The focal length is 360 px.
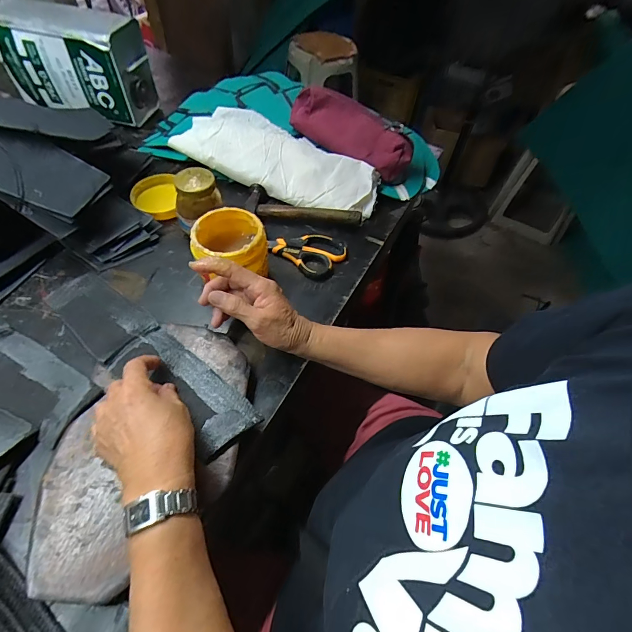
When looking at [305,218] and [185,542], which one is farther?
[305,218]

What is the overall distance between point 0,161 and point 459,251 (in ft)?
5.033

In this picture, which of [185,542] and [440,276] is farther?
[440,276]

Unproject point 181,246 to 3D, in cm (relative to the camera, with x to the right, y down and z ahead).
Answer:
(-20.3, -10.5, 54.8)

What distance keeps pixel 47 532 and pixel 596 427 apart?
420 mm

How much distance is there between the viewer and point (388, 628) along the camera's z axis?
19.7 cm

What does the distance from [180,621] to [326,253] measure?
1.429 feet

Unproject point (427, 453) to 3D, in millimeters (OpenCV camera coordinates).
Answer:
(84, 103, 271)

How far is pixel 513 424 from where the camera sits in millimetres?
230

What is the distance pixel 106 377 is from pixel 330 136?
0.527 m

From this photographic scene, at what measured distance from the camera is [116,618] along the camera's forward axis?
0.303 meters

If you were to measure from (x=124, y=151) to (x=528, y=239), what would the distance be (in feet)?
5.325

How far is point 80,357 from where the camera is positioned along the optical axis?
42.5 centimetres

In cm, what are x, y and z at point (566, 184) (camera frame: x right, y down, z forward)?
(103.2, -54.1, 149.2)

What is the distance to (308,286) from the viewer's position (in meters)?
0.517

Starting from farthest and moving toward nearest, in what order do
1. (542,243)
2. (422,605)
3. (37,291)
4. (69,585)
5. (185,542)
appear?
(542,243) → (37,291) → (69,585) → (185,542) → (422,605)

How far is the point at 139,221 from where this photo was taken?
532 millimetres

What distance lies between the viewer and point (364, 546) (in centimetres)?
27.4

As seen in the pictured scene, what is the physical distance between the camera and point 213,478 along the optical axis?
351 mm

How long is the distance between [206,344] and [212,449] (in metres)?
0.127

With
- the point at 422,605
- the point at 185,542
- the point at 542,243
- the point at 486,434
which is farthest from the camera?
the point at 542,243

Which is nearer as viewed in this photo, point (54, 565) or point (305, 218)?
point (54, 565)

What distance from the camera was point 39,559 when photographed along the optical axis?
303 millimetres
